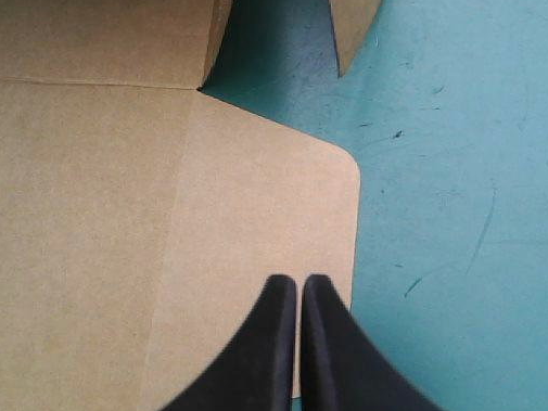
range the point at <301, 55> to the teal-green cover at pixel <488, 154>: 11.4 cm
the teal-green cover at pixel <488, 154> camera distance: 27.1 cm
est. distance the point at <211, 29> to the point at <246, 282>: 14.2 cm
the point at <246, 282> z-depth: 27.4 cm
the point at <211, 29> depth from viewpoint: 29.8 cm
point-to-point distance the point at <304, 98>–the point at <71, 287>: 15.9 cm
the point at <390, 279> depth (from camera): 26.5 cm
